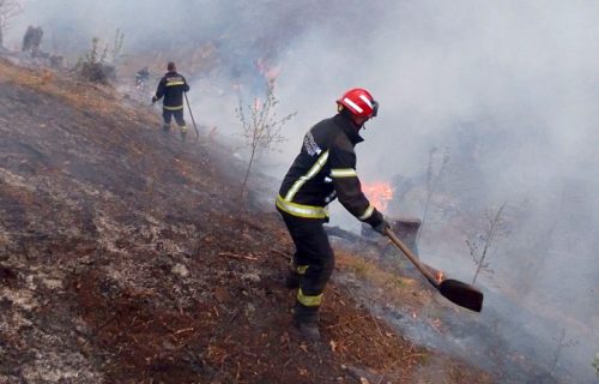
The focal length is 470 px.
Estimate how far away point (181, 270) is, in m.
4.219
